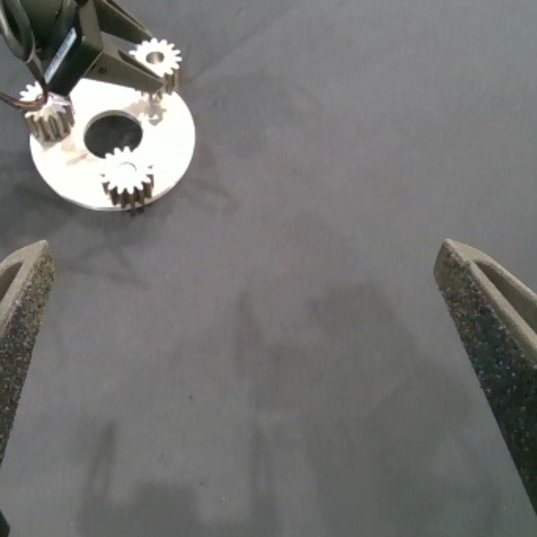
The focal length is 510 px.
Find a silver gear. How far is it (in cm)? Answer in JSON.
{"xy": [156, 52], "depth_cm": 39.5}
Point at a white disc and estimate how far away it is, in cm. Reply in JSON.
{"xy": [69, 167], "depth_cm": 41.7}
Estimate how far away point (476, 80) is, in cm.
47.4
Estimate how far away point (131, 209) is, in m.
0.416
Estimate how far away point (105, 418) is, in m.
0.360
